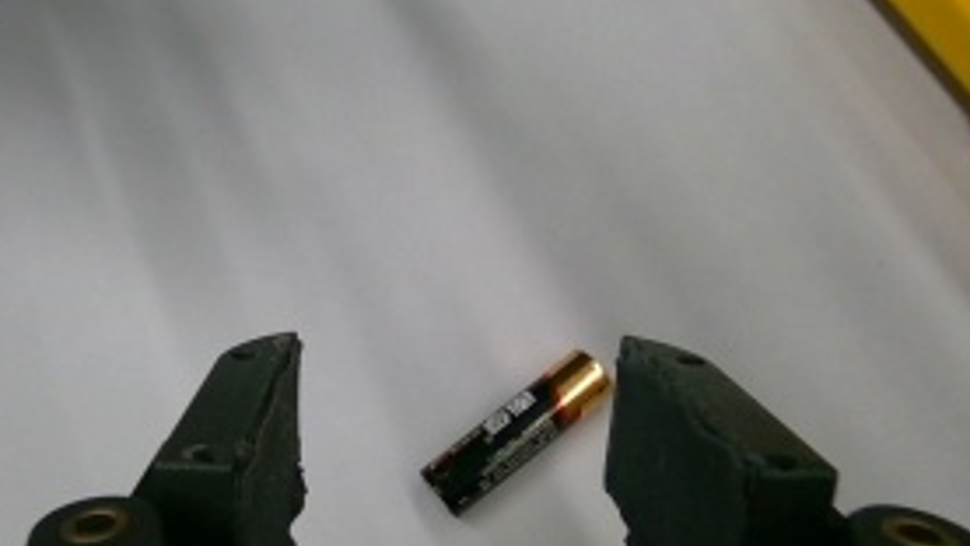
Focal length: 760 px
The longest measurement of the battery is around 0.048 m.
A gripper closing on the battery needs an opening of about 0.013 m.
